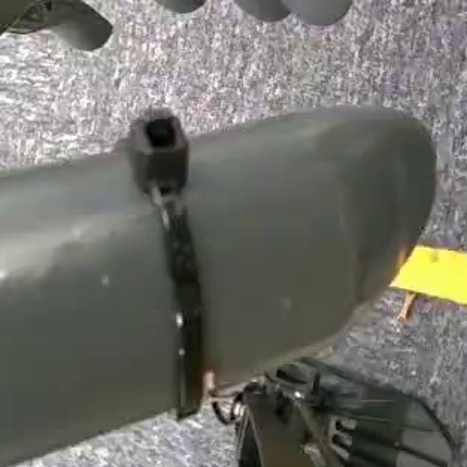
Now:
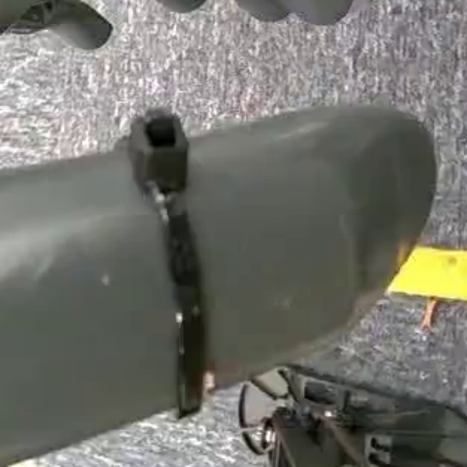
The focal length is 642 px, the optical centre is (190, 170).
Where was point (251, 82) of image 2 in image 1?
[255, 59]
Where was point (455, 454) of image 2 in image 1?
[415, 443]
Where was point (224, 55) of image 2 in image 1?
[231, 29]
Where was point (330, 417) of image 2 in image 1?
[299, 397]
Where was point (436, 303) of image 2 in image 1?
[414, 297]
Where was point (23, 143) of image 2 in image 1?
[20, 96]
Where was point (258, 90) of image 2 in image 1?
[262, 67]
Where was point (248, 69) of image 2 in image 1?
[253, 45]
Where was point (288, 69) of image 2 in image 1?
[294, 50]
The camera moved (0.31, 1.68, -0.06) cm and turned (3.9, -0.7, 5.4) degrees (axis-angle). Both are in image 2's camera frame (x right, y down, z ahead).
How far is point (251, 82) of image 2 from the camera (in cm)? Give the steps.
Match in image 1: (255, 59)
Lens distortion: small
Without the rotation = (255, 59) rotated by (-3.9, 0.7, -5.4) degrees = (254, 97)
Disparity in y = 97 - 82 = 15 px
Pixels from centre = 97 - 170 = -73 px
Depth = (focal length × move down - pixels from centre × move ahead) / disparity = (642 × 1.68 - (-73) × (-0.06)) / 15 = (1078.56 - 4.38) / 15 = 1074.18 / 15 = 71.6 cm
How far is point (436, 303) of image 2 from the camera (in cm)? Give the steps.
Match in image 1: (414, 297)
Lens distortion: small
Without the rotation = (414, 297) rotated by (-3.9, 0.7, -5.4) degrees = (440, 321)
Disparity in y = 321 - 303 = 18 px
Pixels from centre = 321 - 170 = 151 px
Depth = (focal length × move down - pixels from centre × move ahead) / disparity = (642 × 1.68 - 151 × (-0.06)) / 18 = (1078.56 - (-9.06)) / 18 = 1087.62 / 18 = 60.4 cm
